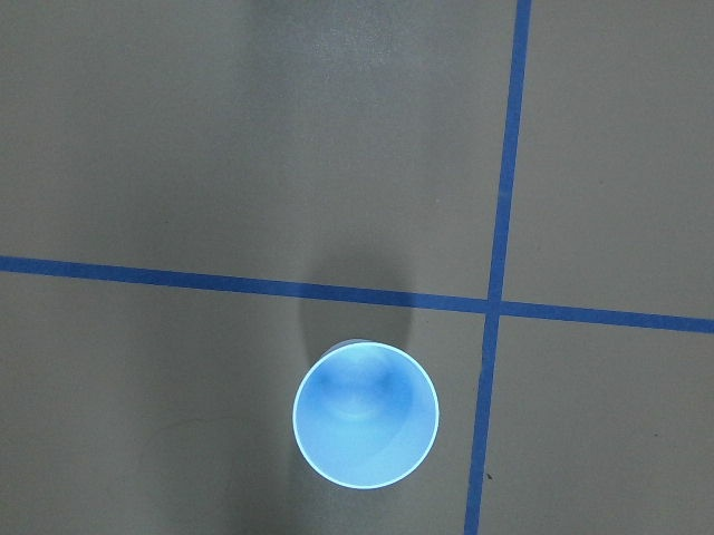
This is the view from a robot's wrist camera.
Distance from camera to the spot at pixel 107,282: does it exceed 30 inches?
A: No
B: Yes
A
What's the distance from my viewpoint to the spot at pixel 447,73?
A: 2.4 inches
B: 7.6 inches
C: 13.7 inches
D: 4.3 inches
C
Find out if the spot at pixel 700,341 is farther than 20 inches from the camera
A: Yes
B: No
B
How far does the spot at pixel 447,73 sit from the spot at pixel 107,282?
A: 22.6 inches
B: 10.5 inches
B
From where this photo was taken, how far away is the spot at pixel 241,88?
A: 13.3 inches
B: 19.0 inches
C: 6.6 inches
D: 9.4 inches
A
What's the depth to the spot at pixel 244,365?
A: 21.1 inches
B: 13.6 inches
B
